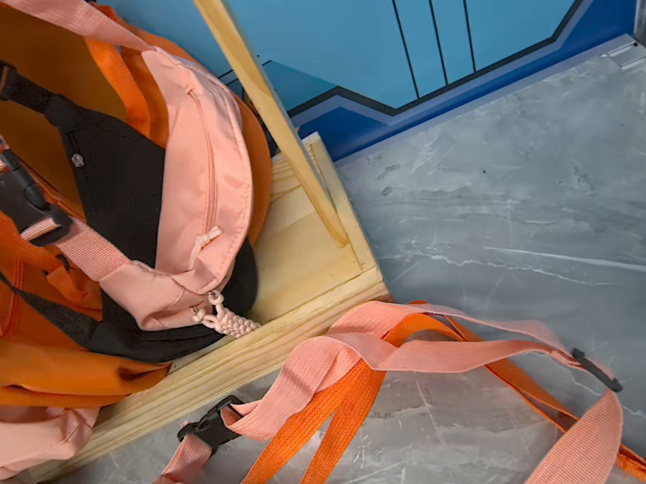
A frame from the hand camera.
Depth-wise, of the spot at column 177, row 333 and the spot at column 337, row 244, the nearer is the spot at column 177, row 333.
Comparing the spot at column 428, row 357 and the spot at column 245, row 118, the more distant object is the spot at column 245, row 118.
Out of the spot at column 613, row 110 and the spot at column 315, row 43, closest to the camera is the spot at column 613, row 110.
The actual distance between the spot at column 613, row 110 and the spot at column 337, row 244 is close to 12.0 inches.
